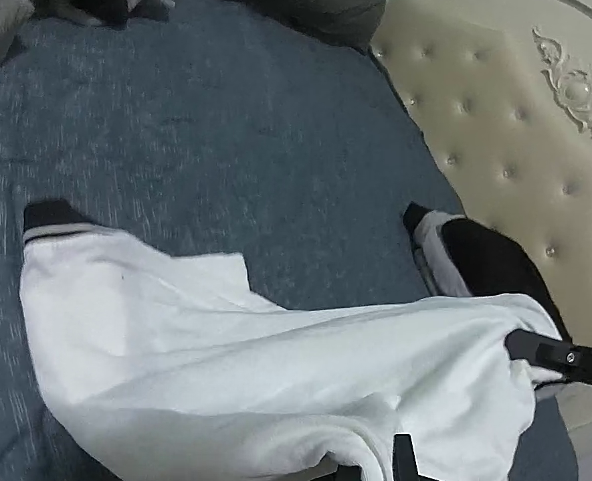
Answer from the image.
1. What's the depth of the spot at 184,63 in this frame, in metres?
0.636 metres
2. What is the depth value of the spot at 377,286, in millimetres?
629 millimetres
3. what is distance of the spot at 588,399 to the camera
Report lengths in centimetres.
75.4 centimetres
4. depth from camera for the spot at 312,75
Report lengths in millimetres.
915 millimetres
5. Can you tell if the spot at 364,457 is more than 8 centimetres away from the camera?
yep
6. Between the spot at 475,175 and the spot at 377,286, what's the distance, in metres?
0.566 metres
